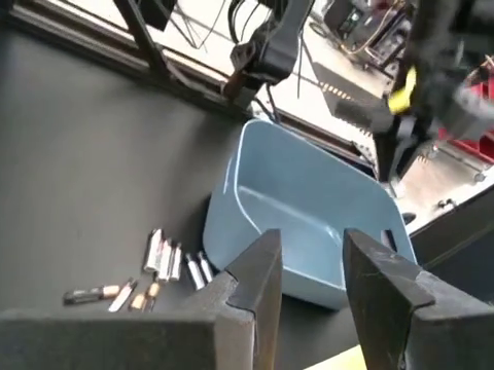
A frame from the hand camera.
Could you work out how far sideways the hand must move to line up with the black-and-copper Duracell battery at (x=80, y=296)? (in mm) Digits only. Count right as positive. -188
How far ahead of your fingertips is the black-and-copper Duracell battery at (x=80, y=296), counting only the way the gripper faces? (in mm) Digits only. 148
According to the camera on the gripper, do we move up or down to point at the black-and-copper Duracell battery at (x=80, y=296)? down
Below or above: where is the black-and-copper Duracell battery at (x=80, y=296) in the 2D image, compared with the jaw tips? below
